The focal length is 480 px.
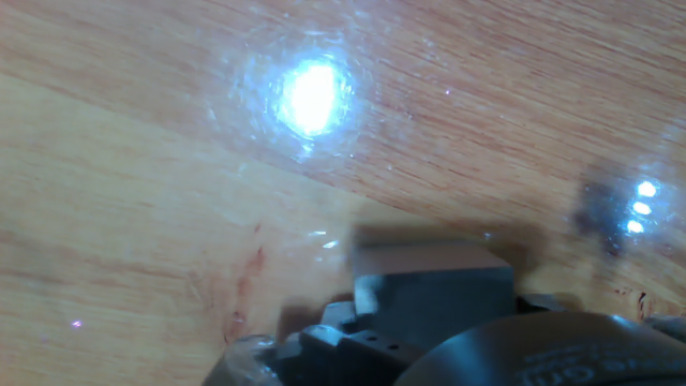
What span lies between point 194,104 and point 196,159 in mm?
26

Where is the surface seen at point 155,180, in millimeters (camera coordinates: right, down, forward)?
(-95, -8, 238)

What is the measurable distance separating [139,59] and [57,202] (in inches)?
3.15

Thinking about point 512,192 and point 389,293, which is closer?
point 389,293

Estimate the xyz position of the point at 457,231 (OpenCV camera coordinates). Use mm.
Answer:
(54, 17, 244)

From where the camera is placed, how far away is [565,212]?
245 millimetres

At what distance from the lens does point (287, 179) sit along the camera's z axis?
0.24 metres

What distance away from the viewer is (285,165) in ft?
0.79

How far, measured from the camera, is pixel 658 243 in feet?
0.81

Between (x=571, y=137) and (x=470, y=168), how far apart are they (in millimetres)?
53

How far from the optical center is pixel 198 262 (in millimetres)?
241

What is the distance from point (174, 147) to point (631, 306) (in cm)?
24.3

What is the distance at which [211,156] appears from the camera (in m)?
0.24

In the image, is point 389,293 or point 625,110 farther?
point 625,110

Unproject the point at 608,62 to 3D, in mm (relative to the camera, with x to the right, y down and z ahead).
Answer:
(127, -66, 240)

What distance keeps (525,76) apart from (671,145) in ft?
0.27

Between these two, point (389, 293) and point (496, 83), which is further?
point (496, 83)

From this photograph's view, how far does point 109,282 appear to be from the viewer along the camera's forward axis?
240 millimetres

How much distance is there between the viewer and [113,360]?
242 millimetres

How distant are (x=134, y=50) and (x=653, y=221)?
0.885ft

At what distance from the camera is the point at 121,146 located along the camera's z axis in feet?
0.78
